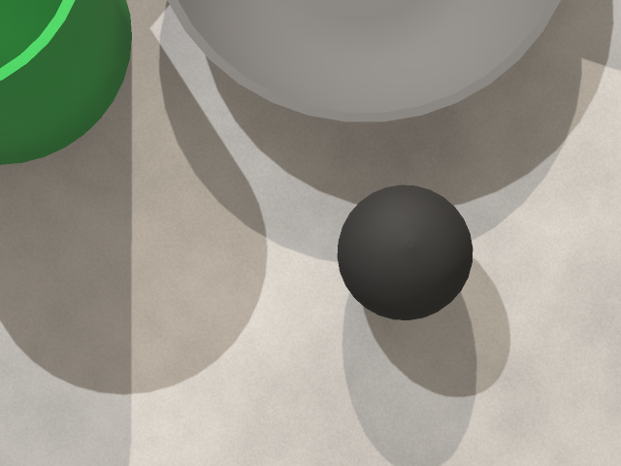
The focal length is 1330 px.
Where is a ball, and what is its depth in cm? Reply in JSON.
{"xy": [405, 252], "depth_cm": 40.0}
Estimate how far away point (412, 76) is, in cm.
43.7
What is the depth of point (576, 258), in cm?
44.3
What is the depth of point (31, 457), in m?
0.433
